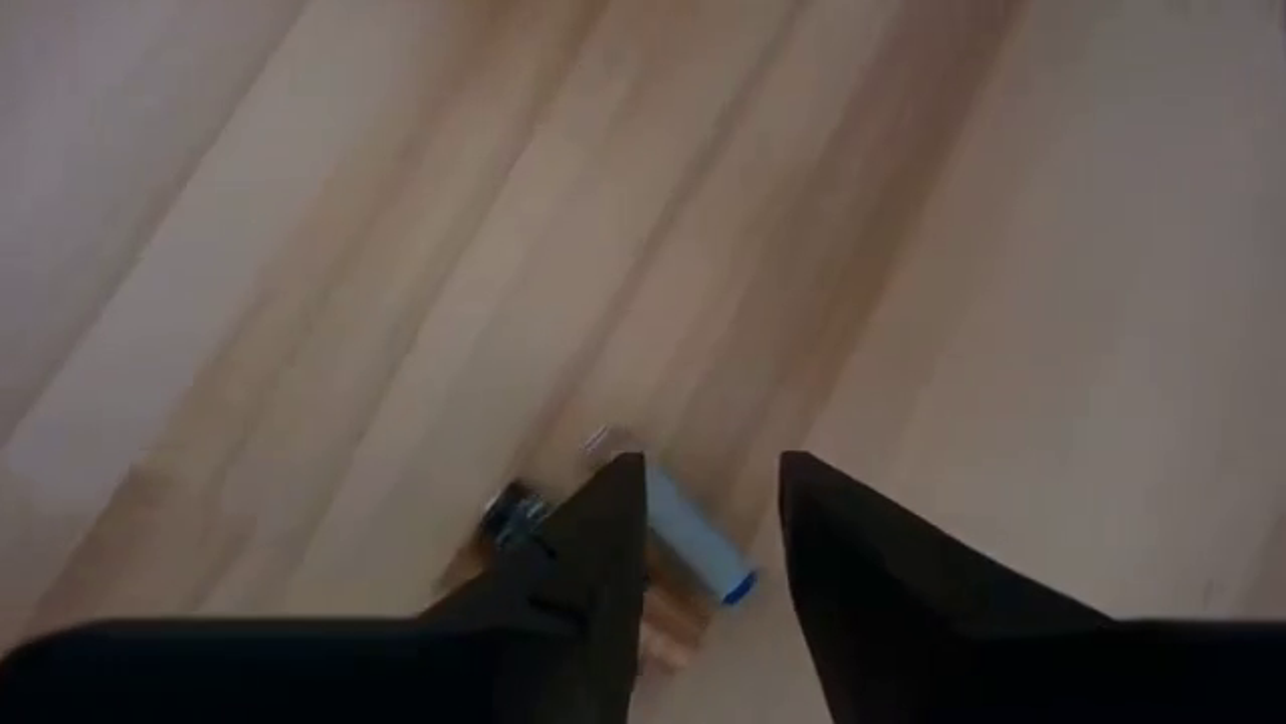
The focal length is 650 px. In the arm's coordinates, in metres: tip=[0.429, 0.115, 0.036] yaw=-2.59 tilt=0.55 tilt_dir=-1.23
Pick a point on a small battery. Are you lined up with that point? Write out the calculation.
Small battery: pixel (690, 544)
Spot straight below the gripper: (681, 483)
Offset right in the picture ~ 0.001 m
Offset up in the picture ~ -0.012 m
Picture right, in the arm's axes = (cos(yaw), sin(yaw)) = (cos(-2.59), sin(-2.59)) = (-0.852, -0.524)
Picture up, in the arm's axes = (-sin(yaw), cos(yaw)) = (0.524, -0.852)
Move = offset right * picture right + offset up * picture up = 0.001 * (-0.852, -0.524) + (-0.012) * (0.524, -0.852) = (-0.007, 0.010) m
Goal = tip + move = (0.429, 0.115) + (-0.007, 0.010) = (0.422, 0.125) m
Length of the move = sqrt((-0.007)**2 + 0.010**2) = 0.012 m
Lined up (within 0.02 m)? 0.012 < 0.02, so yes
